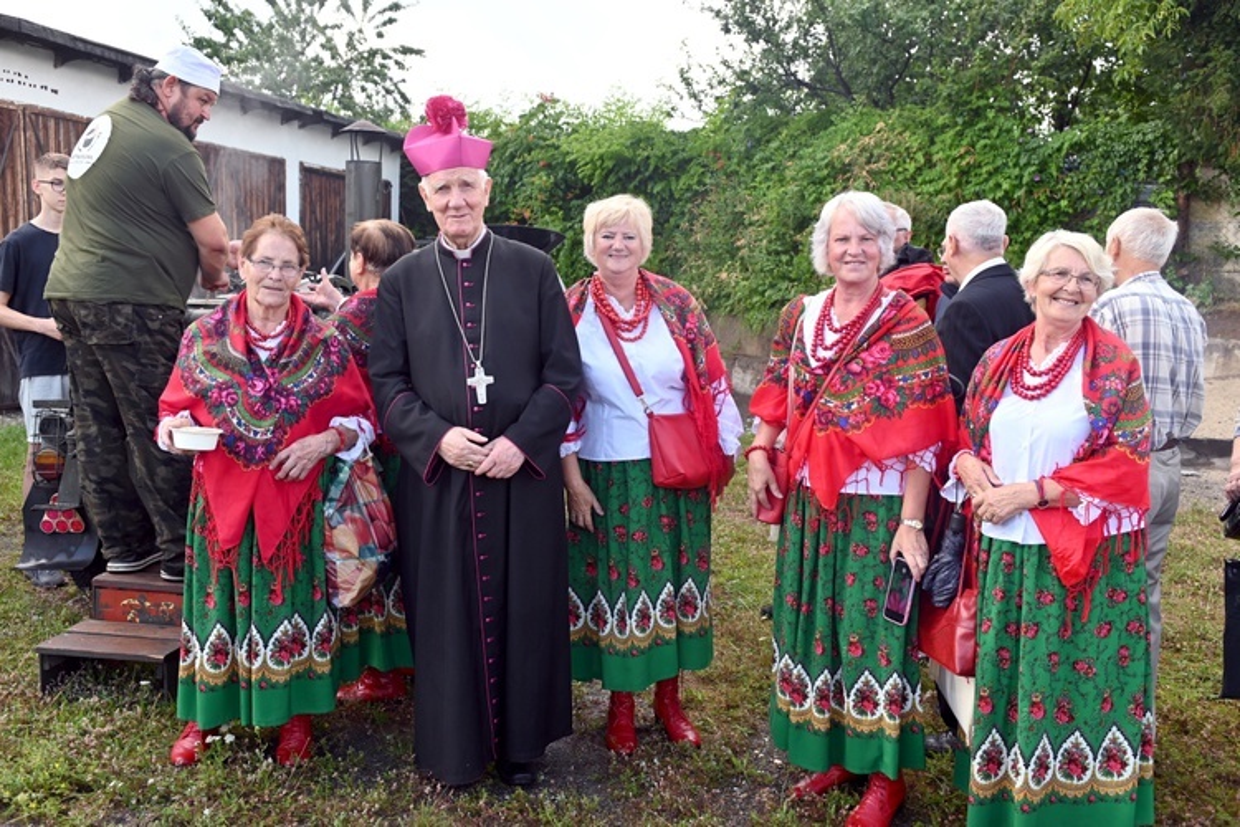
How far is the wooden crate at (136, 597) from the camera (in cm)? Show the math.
Edge pixels: (91, 591), (183, 598)
Physical size ≈ 37.8 cm
Size in pixels = sqrt((183 - 91)^2 + (598 - 591)^2) = 92 px
Focal length ≈ 1000 px
Depth = focal length * physical size / size in pixels = 1000 * 37.8 / 92 = 410.9 cm
